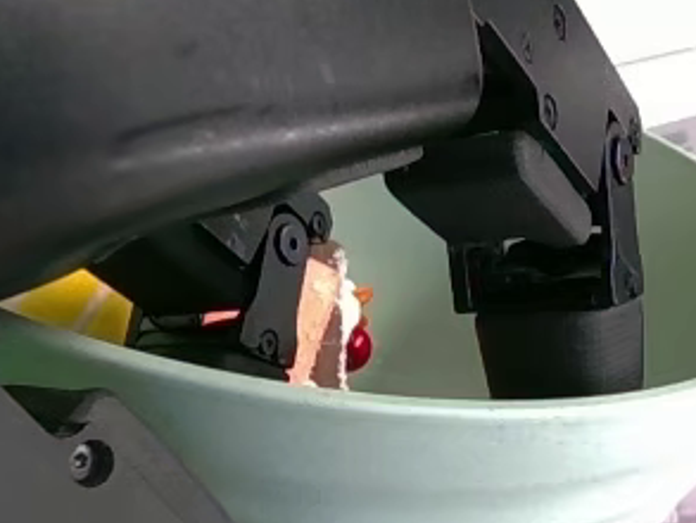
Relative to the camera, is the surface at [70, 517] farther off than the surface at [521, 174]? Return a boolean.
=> false
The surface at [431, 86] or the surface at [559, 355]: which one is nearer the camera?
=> surface at [431, 86]
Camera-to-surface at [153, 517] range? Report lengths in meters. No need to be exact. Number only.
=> 0.10
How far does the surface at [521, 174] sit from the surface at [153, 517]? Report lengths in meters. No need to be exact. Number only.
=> 0.06
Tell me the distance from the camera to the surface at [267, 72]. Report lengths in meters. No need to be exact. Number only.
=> 0.08
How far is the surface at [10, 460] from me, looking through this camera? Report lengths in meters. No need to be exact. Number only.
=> 0.09
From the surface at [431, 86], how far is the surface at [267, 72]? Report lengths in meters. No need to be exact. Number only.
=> 0.02
